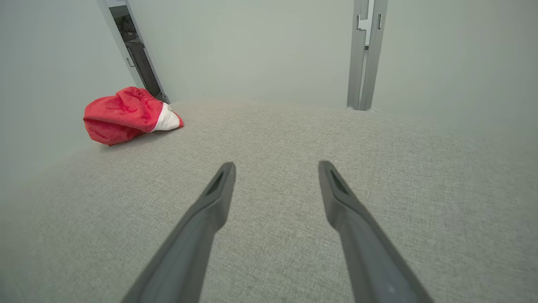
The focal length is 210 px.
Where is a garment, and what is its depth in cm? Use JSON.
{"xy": [126, 114], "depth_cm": 36.9}
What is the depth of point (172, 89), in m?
1.108
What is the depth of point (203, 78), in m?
0.955
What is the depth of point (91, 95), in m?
0.741
